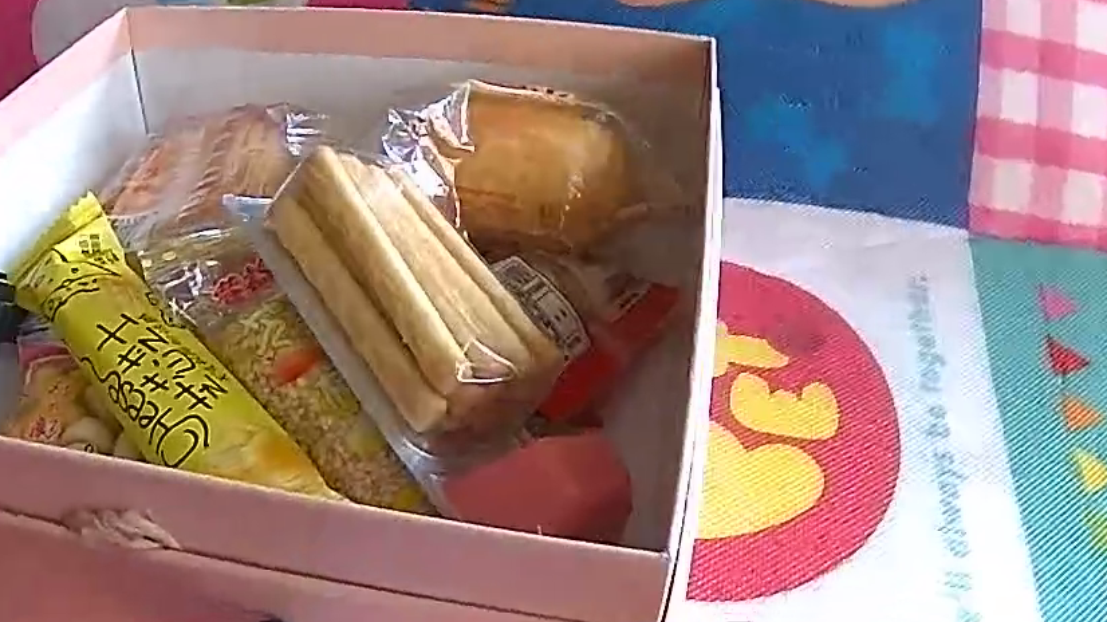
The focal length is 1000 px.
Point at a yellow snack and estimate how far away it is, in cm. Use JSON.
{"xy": [188, 413], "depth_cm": 20.5}
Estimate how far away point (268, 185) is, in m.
0.255
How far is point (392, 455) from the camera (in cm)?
20.0
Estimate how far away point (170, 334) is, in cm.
22.2
